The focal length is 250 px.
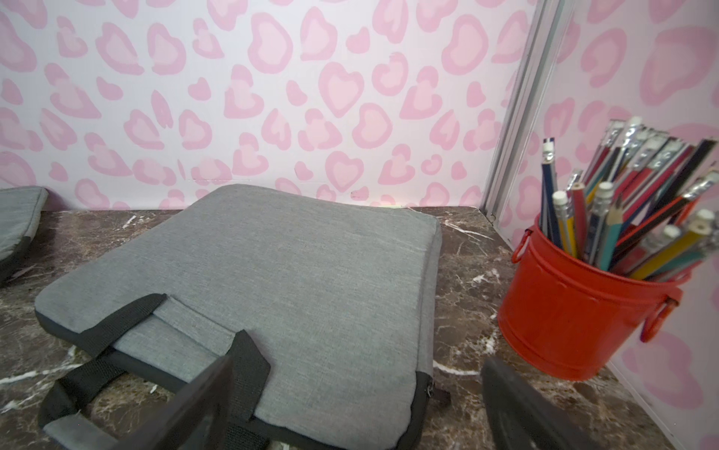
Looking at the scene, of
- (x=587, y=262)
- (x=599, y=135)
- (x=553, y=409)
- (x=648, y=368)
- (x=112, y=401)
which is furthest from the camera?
(x=599, y=135)

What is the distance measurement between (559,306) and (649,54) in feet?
0.901

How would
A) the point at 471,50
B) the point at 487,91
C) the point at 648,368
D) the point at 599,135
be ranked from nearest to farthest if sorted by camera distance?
1. the point at 648,368
2. the point at 599,135
3. the point at 471,50
4. the point at 487,91

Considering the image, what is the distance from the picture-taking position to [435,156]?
1.549 feet

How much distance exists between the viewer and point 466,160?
47.7 cm

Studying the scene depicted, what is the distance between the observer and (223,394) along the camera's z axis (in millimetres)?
87

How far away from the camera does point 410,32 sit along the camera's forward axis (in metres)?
0.379

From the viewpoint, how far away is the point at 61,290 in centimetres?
27.3

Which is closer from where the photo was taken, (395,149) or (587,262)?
(587,262)

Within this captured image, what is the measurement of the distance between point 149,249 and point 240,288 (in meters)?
0.157

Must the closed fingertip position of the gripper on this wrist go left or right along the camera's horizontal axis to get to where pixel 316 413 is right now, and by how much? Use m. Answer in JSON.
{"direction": "left", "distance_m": 0.031}

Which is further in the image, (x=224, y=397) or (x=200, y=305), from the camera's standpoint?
(x=200, y=305)

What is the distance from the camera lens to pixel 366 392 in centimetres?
20.2

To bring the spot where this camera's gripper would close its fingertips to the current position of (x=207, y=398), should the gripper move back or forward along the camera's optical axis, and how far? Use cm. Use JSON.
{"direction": "back", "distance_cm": 1.7}

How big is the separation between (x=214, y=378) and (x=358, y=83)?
42.5cm

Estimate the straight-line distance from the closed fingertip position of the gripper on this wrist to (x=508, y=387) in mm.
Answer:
50

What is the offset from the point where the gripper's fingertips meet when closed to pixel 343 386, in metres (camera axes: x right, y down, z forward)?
(-0.011, 0.071, 0.108)

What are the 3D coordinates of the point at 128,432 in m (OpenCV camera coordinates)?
(-0.176, 0.148, 0.193)

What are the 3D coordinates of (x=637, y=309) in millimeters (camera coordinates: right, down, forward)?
(200, 55, 179)

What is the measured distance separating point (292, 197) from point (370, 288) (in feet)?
0.761

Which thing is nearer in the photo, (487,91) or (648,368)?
(648,368)

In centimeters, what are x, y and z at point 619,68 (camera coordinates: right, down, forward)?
(30.4, -17.0, 29.0)

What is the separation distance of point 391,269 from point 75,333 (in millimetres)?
312

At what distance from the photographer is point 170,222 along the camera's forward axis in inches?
14.73

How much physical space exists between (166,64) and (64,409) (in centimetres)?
42.4

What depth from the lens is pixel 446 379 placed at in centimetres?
23.1

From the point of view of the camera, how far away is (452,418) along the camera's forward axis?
8.11 inches
